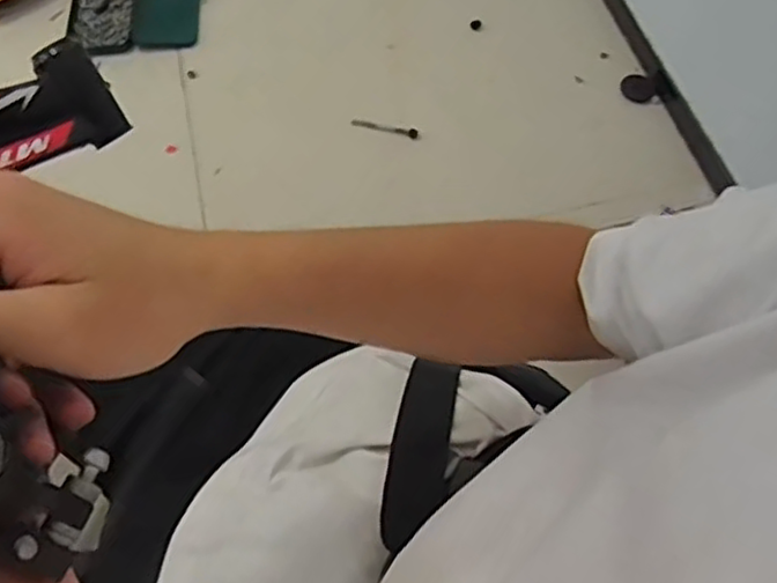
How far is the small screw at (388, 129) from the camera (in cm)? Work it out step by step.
Opposite edges: (352, 120), (419, 135)
Real size ≈ 11.7 cm
Apparent size = √((419 − 352)² + (135 − 120)²) = 69 px
Focal length ≈ 760 px
Depth = focal length × real size / apparent size = 760 × 11.7 / 69 = 128.9 cm
